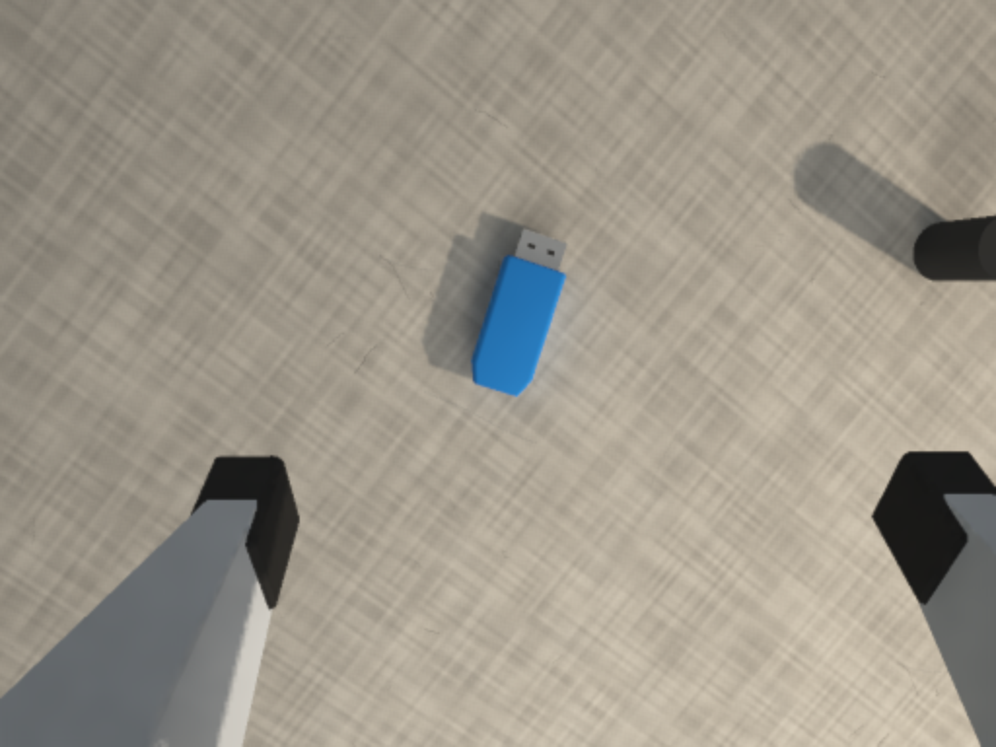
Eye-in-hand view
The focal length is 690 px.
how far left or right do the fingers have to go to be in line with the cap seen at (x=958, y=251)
right 12.5 cm

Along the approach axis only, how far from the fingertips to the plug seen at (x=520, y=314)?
10.6 cm

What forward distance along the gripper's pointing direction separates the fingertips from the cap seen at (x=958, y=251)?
11.6 cm

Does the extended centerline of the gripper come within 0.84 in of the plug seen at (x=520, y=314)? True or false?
false

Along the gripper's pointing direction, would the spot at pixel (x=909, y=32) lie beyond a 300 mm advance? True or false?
false

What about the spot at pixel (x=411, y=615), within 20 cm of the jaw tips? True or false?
true

